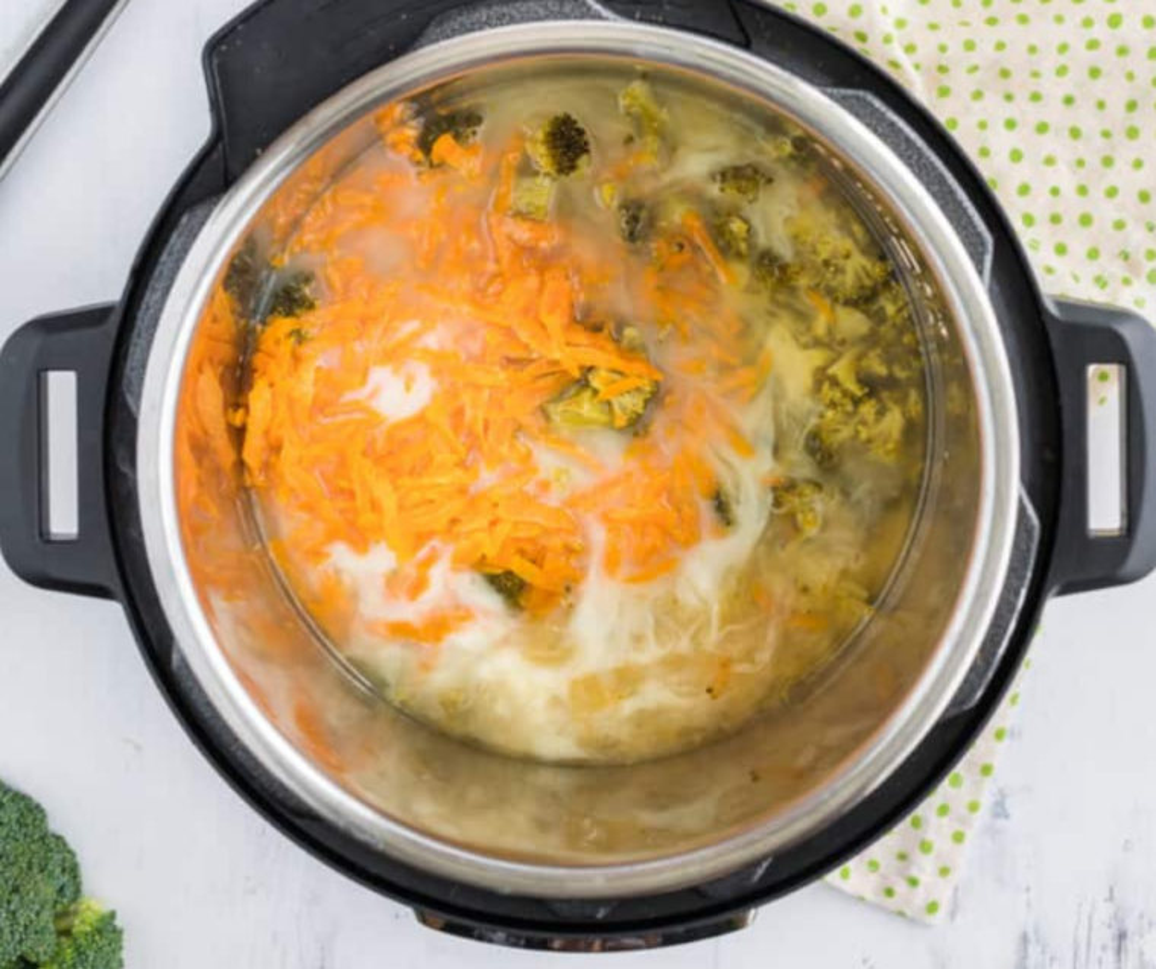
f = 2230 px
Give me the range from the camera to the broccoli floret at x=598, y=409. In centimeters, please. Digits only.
65.8

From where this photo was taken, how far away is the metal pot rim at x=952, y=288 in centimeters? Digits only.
59.0

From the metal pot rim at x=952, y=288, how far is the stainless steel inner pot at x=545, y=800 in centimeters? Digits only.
19.0

